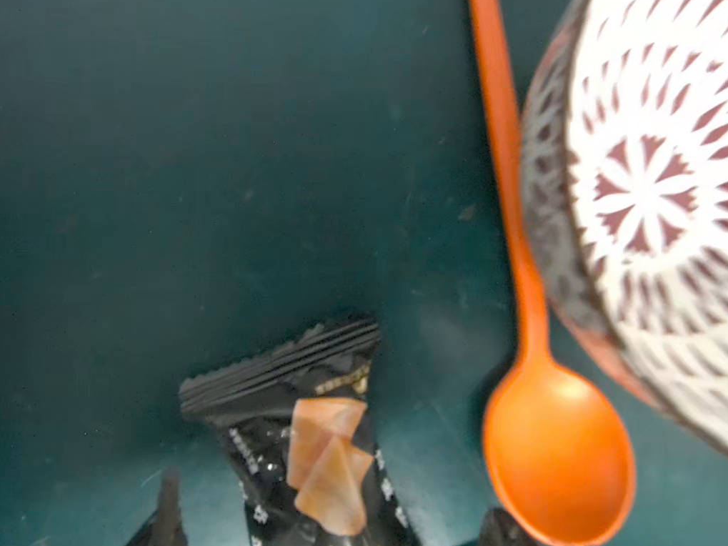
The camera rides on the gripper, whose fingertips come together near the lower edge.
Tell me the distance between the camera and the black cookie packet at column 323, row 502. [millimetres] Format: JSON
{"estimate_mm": 121}

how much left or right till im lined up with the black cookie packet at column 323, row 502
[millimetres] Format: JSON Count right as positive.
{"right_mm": -3}

